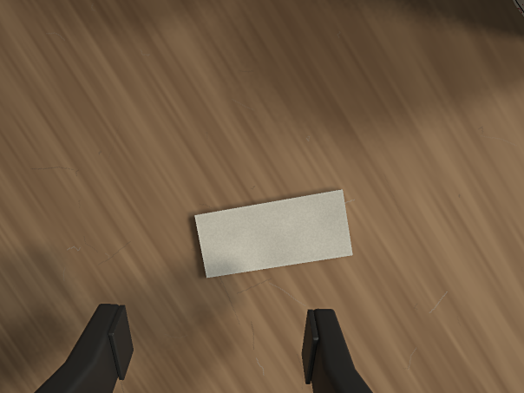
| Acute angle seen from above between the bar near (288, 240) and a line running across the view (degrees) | 10 |
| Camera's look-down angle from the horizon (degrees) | 86 |
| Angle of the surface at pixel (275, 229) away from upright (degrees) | 90 |
